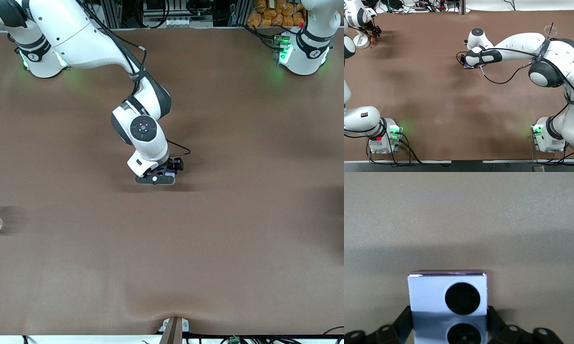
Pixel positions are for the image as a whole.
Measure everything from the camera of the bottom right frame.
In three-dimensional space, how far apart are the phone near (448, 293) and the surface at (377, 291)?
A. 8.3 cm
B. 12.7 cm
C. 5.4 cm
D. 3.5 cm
A
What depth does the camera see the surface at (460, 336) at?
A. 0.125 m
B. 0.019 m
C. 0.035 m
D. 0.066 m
A
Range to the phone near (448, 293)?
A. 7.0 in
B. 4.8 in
B
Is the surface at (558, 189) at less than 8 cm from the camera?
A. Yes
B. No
B
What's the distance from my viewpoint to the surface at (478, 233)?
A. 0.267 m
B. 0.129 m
B
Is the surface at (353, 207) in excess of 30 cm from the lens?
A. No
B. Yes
A
